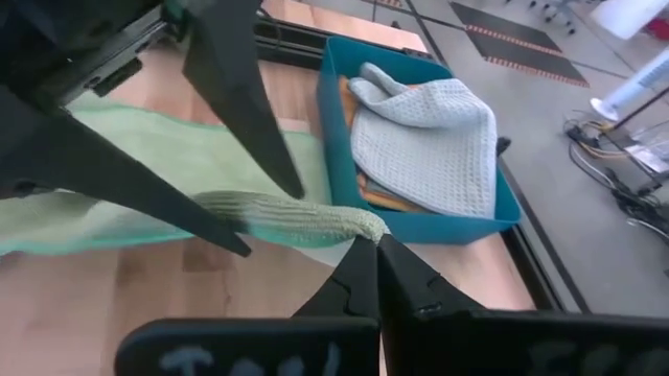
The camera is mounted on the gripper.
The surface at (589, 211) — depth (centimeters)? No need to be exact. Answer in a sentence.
It's 210 centimeters away.
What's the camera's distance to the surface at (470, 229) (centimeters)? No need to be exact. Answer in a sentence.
Its depth is about 34 centimeters.
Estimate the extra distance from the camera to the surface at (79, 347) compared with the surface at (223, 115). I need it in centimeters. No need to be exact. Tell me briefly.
About 8 centimeters.
